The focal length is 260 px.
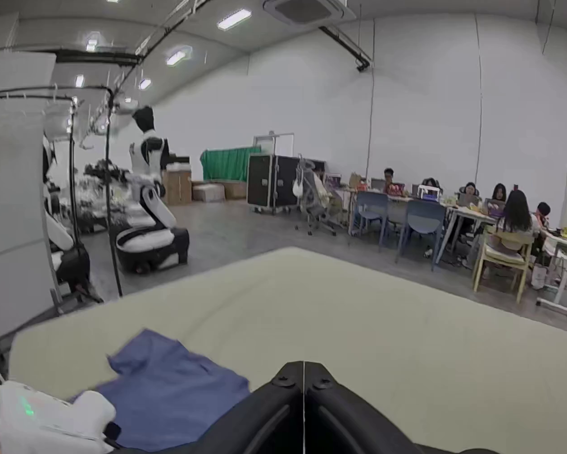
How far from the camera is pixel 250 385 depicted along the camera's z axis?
0.488 metres

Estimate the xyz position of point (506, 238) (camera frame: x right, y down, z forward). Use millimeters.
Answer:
(2151, 35, 1855)

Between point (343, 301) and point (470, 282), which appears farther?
point (470, 282)

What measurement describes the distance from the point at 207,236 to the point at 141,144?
1879mm

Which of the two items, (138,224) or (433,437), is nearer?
(433,437)

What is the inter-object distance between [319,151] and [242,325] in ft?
21.907

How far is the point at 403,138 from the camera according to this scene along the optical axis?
208.08 inches

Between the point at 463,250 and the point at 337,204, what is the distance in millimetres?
2307

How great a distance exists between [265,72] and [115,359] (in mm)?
9160

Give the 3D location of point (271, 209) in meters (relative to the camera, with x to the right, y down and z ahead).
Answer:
(-0.288, -0.406, 6.054)

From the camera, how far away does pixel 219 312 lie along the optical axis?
31.26 inches

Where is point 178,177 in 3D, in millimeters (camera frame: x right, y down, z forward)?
(-2863, -1380, 6606)

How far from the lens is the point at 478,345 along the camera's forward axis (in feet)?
1.940

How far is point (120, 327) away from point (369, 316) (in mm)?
819

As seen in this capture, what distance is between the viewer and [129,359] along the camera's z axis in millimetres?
517

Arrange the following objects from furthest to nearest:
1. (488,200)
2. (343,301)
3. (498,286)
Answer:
(488,200) → (498,286) → (343,301)

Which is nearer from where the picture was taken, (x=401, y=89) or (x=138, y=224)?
(x=138, y=224)

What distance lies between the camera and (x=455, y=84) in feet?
13.979

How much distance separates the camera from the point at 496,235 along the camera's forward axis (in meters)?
1.951

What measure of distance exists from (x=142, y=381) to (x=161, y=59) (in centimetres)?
964.5

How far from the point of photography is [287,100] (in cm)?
733.4

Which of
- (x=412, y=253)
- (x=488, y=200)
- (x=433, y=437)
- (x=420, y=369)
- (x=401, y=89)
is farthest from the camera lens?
(x=401, y=89)

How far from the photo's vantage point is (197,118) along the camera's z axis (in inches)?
400.66
